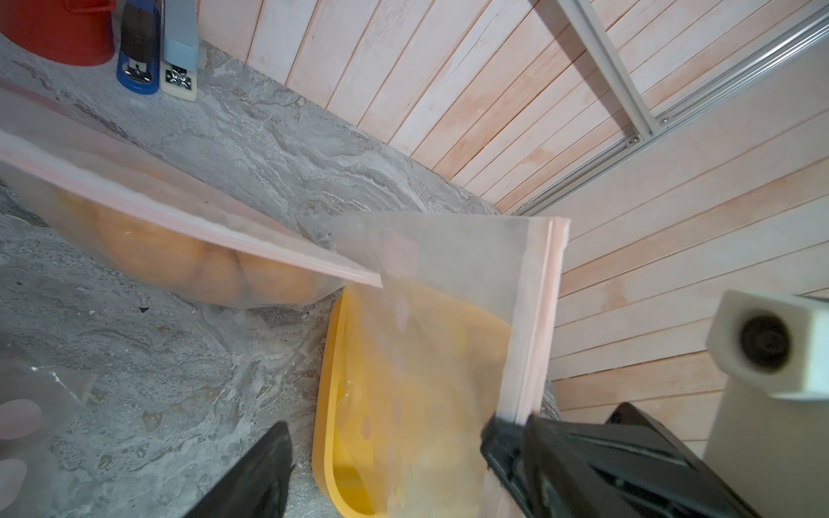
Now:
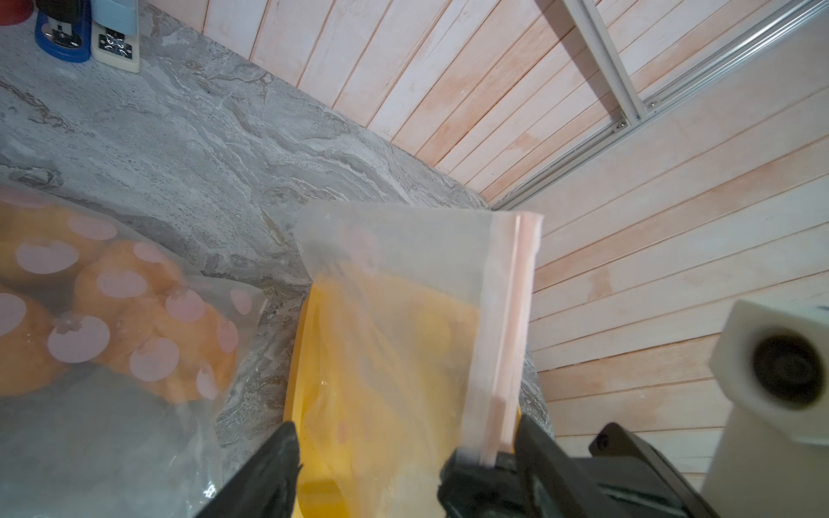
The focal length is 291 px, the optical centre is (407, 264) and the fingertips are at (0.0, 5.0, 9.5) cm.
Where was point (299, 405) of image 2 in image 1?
[334, 395]
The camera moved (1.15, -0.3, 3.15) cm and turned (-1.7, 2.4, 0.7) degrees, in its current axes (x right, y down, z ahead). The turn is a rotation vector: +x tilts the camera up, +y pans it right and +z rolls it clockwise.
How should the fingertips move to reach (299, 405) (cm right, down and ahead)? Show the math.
In image 1: (334, 395)
Lens distortion: small
With the camera's turn undone = (334, 395) rotated by (1.7, -2.4, -0.7) degrees = (323, 387)
Parallax in x = 323 - 299 = 24 px
Pixels from centre = 323 - 407 = -84 px
Depth = (focal length * move right - pixels from centre * move ahead) / parallax = (291 * 1.15 - (-84) * 3.15) / 24 = (334.65 - (-264.6)) / 24 = 599.25 / 24 = 25.0 cm
Right of the camera ≈ -9.2 cm
Down from the camera ≈ 11.3 cm
From the fingertips = (right, down, depth) - fingertips = (-9.2, 11.3, 25.0) - (0.0, 5.0, 9.5) = (-9.2, 6.3, 15.5) cm
Between the fingers? no
